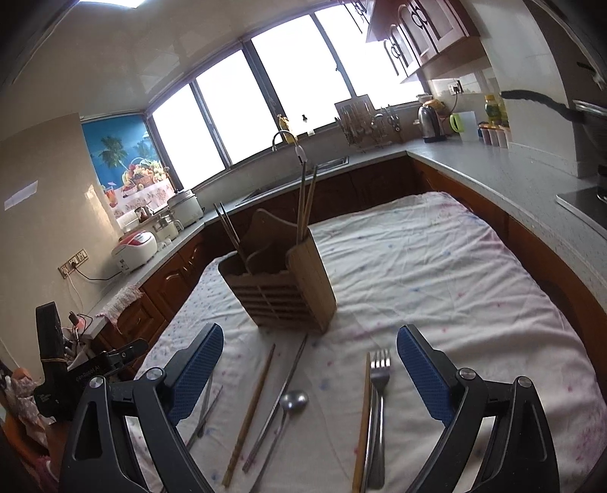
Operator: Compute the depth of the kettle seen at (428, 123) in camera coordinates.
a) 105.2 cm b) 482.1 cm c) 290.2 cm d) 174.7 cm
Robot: a
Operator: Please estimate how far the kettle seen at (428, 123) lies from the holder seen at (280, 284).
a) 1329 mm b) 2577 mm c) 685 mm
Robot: a
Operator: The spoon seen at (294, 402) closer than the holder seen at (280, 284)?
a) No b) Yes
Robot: b
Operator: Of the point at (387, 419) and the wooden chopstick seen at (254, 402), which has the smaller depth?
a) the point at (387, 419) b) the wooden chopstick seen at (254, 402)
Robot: a
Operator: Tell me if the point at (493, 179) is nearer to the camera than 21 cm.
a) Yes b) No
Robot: b
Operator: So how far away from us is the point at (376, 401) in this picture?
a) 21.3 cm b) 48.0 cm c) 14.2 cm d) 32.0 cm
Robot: a
